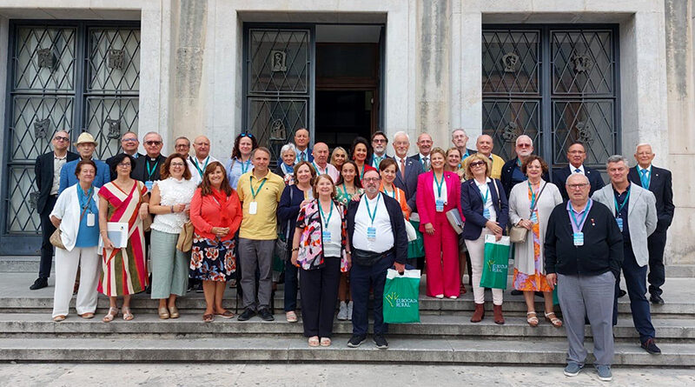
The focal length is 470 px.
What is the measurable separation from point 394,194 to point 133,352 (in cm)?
346

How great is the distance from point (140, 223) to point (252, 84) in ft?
13.3

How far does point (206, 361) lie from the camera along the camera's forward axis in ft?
16.4

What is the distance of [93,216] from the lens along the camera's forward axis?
5676mm

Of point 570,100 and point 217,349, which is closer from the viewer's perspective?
point 217,349

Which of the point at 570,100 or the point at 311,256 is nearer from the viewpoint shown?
the point at 311,256

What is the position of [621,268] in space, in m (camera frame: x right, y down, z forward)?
(2.99, 0.81, 5.08)

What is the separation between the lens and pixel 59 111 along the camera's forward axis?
8805 mm

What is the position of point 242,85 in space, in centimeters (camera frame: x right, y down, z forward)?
(-196, -201, 873)

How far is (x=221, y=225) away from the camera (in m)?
5.45

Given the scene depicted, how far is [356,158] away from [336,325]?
6.92 ft

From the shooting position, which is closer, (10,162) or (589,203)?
(589,203)

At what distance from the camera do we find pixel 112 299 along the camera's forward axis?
5.57 metres

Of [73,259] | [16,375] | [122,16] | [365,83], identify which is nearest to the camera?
[16,375]

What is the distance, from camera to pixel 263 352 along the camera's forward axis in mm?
4996

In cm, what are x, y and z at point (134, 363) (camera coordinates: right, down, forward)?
(-228, 182, 498)

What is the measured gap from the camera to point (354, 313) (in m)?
5.14

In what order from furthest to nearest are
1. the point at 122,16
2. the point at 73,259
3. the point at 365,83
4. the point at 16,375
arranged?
the point at 365,83
the point at 122,16
the point at 73,259
the point at 16,375

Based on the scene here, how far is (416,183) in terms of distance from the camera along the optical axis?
638cm

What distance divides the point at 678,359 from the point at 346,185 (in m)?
4.02

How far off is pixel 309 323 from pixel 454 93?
4940 millimetres

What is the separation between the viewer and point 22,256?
8469mm

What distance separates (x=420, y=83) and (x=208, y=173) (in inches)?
174
